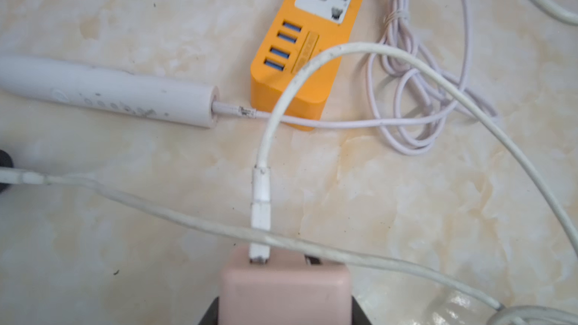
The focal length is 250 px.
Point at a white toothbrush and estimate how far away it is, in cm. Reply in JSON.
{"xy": [97, 90], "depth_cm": 14.0}
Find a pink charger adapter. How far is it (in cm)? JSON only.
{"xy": [283, 319], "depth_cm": 6.7}
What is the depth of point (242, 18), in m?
0.194
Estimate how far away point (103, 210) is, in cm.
13.9
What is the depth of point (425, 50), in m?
0.185
